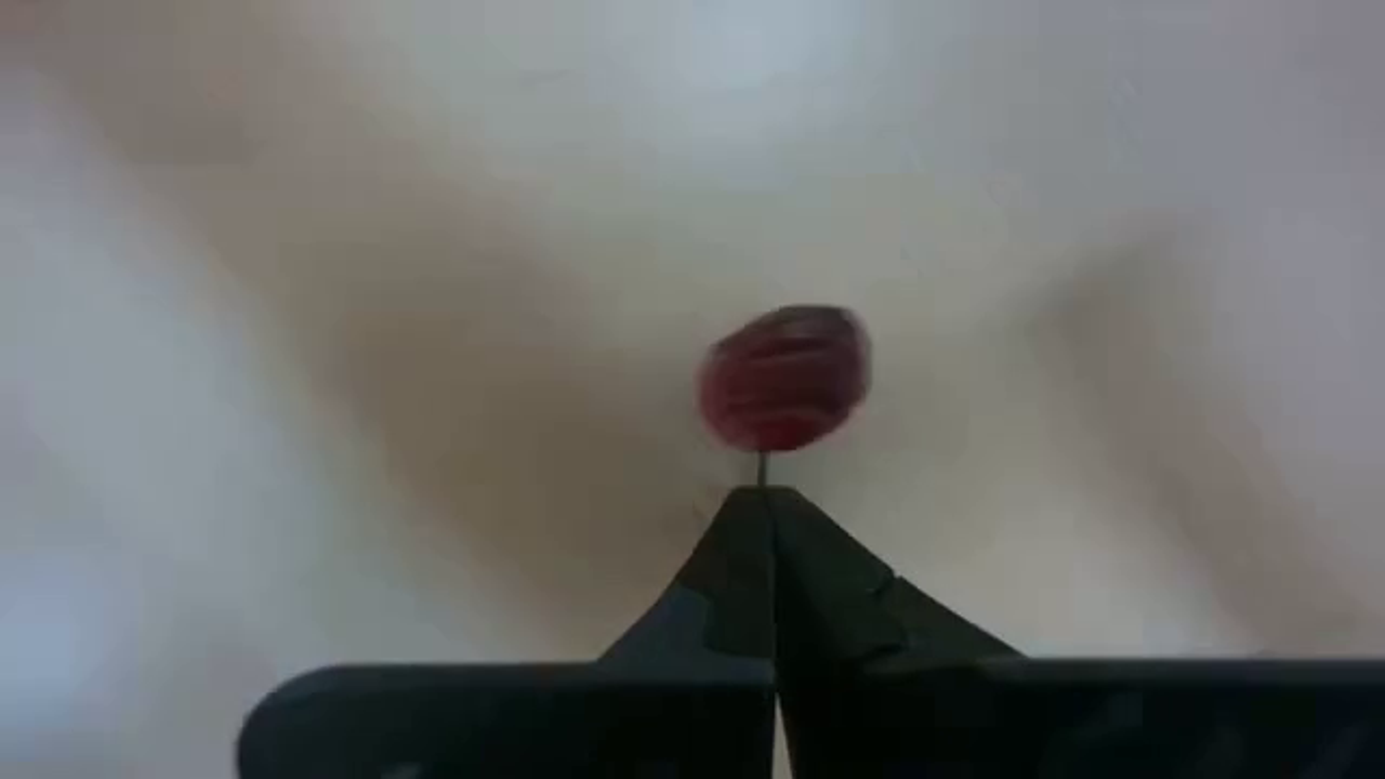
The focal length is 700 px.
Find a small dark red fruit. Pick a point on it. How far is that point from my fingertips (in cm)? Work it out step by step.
Where the fingertips would meet: pixel (763, 513), depth ≈ 10.9 cm
Small dark red fruit: pixel (784, 379), depth ≈ 11.0 cm
Forward = object depth - fingertip depth = 11.0 - 10.9 = 0.1 cm
Right of the fingertips ≈ 0.3 cm
Down from the fingertips ≈ -2.1 cm
Straight-line distance = √(forward² + right² + down²) = √(0.1² + 0.3² + (-2.1)²) = 2.1 cm
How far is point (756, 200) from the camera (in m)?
0.106
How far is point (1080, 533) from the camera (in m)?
0.120
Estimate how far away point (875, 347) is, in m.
0.112
